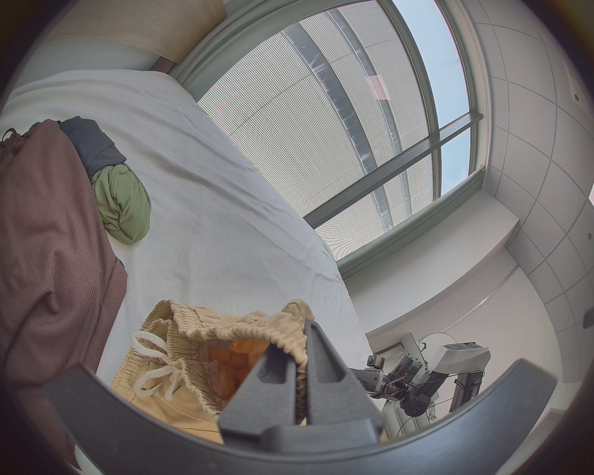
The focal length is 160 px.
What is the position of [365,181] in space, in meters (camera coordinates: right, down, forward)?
(0.653, -0.535, 1.411)

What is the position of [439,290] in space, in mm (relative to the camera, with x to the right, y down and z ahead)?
(1692, 624, 1453)

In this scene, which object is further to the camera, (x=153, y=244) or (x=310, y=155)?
(x=310, y=155)

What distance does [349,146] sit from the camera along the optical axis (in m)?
1.204

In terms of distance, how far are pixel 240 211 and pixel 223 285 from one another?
286mm

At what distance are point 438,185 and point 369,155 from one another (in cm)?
115.0

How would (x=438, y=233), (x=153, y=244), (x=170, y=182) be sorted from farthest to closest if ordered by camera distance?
(x=438, y=233)
(x=170, y=182)
(x=153, y=244)

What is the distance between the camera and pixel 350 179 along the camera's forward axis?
4.683ft

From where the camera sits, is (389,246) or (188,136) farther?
(389,246)

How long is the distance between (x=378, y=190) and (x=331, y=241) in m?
0.741

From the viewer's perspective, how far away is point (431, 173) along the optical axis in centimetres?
145.9

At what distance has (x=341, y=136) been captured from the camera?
1130 millimetres

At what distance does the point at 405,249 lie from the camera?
6.306 ft

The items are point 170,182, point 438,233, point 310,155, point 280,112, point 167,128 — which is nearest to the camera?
point 170,182

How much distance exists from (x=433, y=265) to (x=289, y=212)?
191.2cm

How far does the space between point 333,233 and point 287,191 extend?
68.8 cm

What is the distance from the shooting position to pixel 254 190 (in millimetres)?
732

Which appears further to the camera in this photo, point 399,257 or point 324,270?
point 399,257

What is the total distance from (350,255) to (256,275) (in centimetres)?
168.0

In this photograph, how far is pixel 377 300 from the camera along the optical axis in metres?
1.818

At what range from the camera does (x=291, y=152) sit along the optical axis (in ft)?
3.785

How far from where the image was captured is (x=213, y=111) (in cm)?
81.0

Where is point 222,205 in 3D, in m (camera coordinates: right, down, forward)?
(-0.216, -0.094, 0.440)
